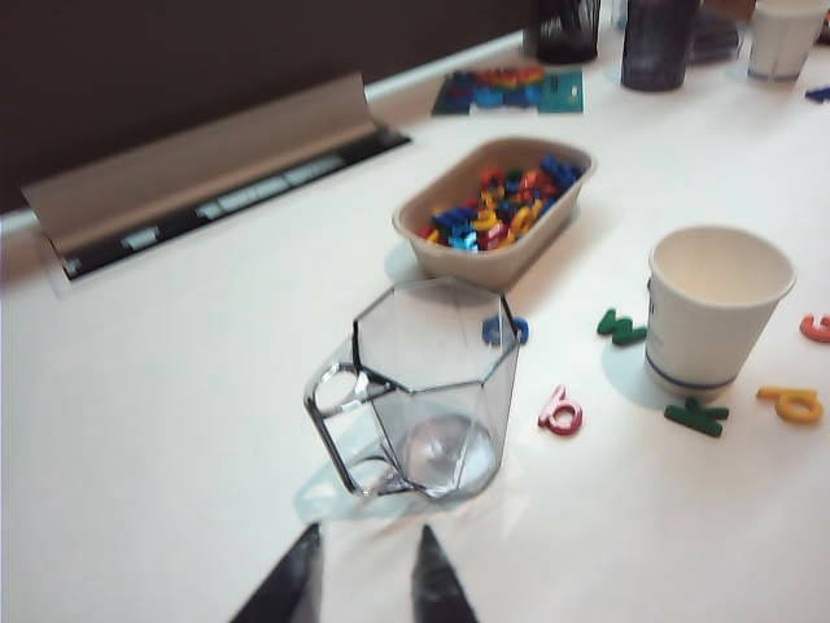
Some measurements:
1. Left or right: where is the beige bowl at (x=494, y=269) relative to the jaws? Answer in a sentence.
Aligning the TCP with the beige bowl at (x=494, y=269) requires a shift to the right.
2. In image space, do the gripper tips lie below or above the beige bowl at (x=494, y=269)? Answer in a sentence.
In the frame, the gripper tips are below the beige bowl at (x=494, y=269).
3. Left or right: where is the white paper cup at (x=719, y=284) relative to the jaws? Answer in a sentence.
Aligning the TCP with the white paper cup at (x=719, y=284) requires a shift to the right.
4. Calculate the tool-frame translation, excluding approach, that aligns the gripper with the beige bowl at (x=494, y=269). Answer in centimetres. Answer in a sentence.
To center the beige bowl at (x=494, y=269) on the tool axis, the gripper moves 5.6 centimetres to the right and 9.9 centimetres down.
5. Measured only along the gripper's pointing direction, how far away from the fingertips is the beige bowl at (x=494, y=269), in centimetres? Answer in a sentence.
The approach depth from the fingertips to the beige bowl at (x=494, y=269) is about 32.4 centimetres.
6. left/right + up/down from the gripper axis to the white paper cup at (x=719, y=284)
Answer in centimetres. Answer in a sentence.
Aligning the claw with the white paper cup at (x=719, y=284) in the gripper's own frame takes 18.5 centimetres to the right and 8.0 centimetres down.
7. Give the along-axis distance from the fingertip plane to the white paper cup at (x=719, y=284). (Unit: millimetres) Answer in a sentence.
The gripper's remaining advance to be level with the white paper cup at (x=719, y=284) is 260 millimetres.
